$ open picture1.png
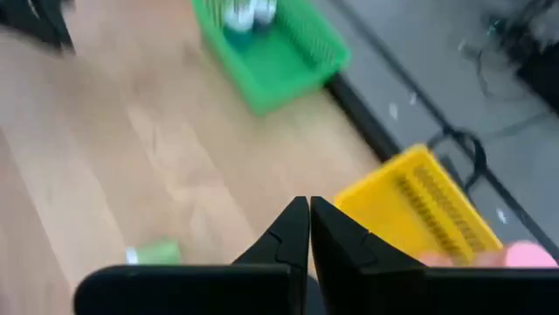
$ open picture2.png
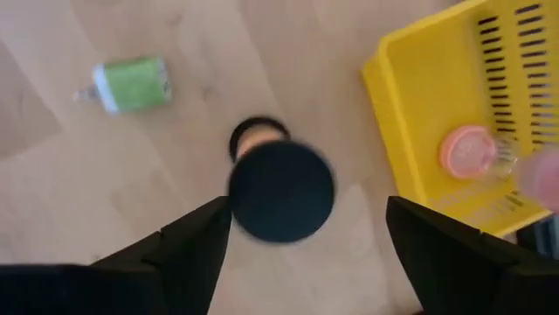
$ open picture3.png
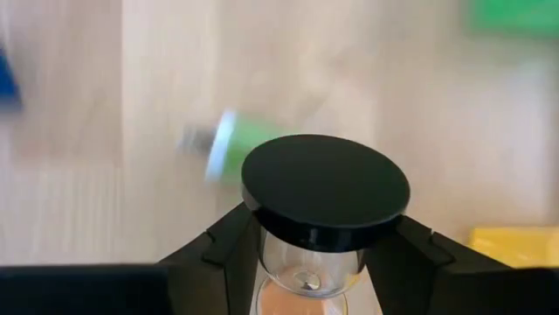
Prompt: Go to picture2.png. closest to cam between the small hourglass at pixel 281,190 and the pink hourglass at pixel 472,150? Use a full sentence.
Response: Comparing how far the small hourglass at pixel 281,190 and the pink hourglass at pixel 472,150 are from the camera, the nearer is the small hourglass.

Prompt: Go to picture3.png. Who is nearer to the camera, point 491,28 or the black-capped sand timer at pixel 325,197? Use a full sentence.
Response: Of point 491,28 and the black-capped sand timer at pixel 325,197, nearest the camera position is the black-capped sand timer at pixel 325,197.

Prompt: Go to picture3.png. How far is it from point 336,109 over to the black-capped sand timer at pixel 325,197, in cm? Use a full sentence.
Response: The Euclidean distance from point 336,109 to the black-capped sand timer at pixel 325,197 measures 9.0cm.

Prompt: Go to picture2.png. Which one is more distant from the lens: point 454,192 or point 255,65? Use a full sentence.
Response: Of point 454,192 and point 255,65, the one farther from the camera is point 454,192.

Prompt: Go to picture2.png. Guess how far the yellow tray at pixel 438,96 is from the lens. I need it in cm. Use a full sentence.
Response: The yellow tray at pixel 438,96 has a depth from the camera of 20.5cm.

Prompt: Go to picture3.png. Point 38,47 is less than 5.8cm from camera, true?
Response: No.

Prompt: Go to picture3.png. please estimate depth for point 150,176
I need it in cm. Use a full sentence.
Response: Relative to the camera, point 150,176 sits at a depth of 13.3cm.

